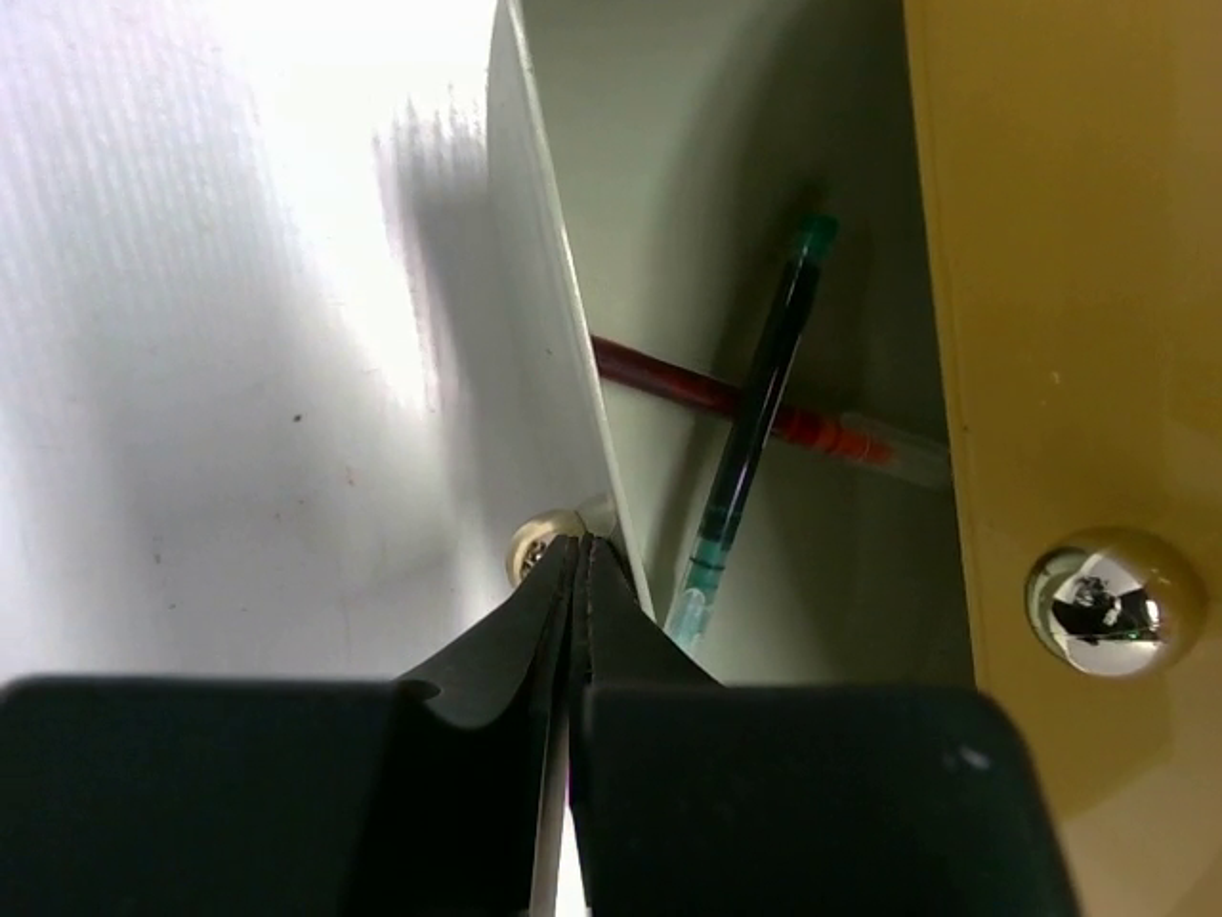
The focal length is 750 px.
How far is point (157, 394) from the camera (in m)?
0.186
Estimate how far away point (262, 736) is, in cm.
3.2
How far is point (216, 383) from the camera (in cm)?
19.0
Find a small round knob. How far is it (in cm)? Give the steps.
Position in the image: (1114, 597)
Edge pixels: (1116, 530), (1116, 677)
Span in pixels = 677 - 530 = 147 px
Actual span: about 2.2 cm
Depth = focal length * actual span / span in pixels = 750 * 2.2 / 147 = 11.2 cm
